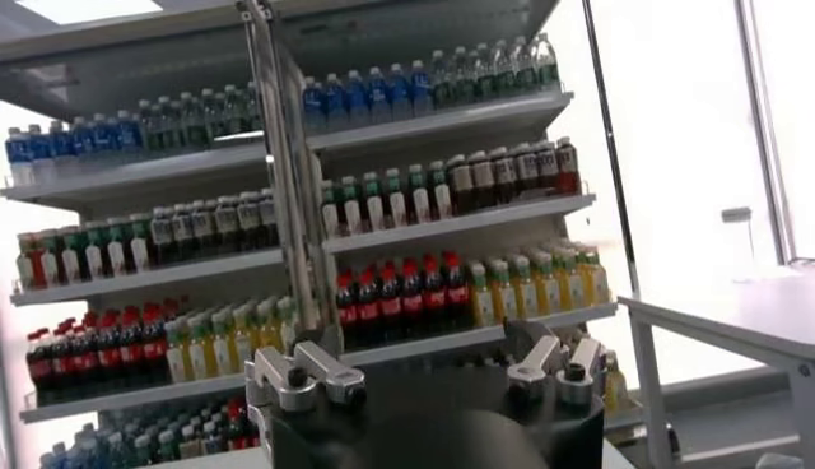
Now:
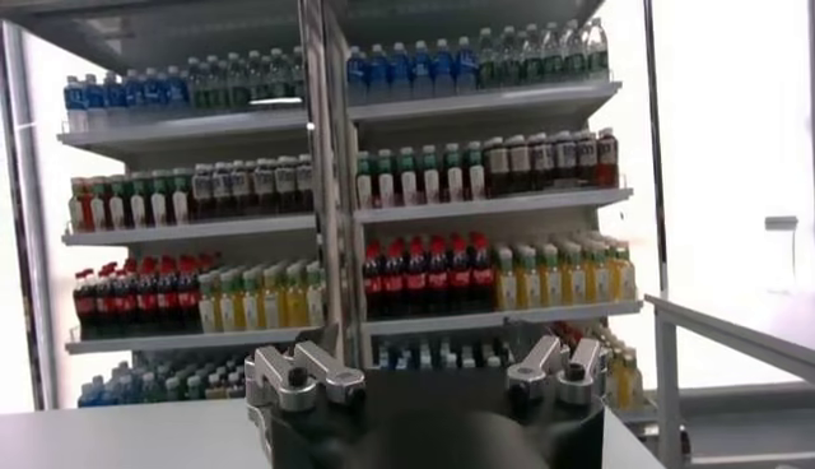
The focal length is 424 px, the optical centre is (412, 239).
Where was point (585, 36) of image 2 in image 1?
[533, 51]
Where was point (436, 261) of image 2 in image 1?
[409, 284]
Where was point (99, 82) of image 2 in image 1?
[45, 131]
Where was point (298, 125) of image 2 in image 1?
[258, 159]
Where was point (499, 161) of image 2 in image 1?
[463, 178]
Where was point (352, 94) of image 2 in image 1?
[310, 125]
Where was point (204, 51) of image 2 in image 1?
[155, 93]
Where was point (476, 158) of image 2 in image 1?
[440, 177]
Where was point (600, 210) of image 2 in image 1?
[567, 218]
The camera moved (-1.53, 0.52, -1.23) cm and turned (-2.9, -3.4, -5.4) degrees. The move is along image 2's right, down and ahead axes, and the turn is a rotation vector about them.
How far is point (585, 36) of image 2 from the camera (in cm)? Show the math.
In image 1: (533, 51)
Lens distortion: small
With the camera's turn undone = (533, 51) rotated by (2.9, 3.4, 5.4) degrees = (583, 35)
Shift in x = 583 - 585 = -2 px, too small to triangulate
Depth by eye ≈ 134.5 cm
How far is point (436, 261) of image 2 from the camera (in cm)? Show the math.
In image 1: (409, 284)
Lens distortion: small
With the camera's turn undone = (409, 284) rotated by (2.9, 3.4, 5.4) degrees = (431, 263)
Shift in x = 431 - 436 = -5 px, too small to triangulate
Depth by eye ≈ 134.3 cm
